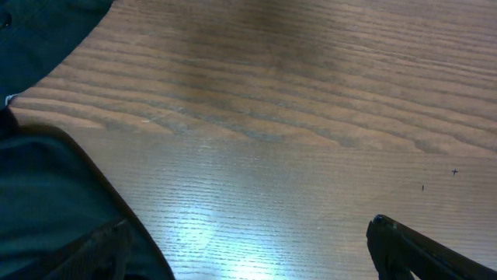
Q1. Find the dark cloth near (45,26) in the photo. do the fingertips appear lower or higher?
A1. Lower.

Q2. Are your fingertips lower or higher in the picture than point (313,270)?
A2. Higher.

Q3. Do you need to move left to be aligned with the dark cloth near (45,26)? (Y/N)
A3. Y.

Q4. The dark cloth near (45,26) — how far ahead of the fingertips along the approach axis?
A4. 6.2 in.

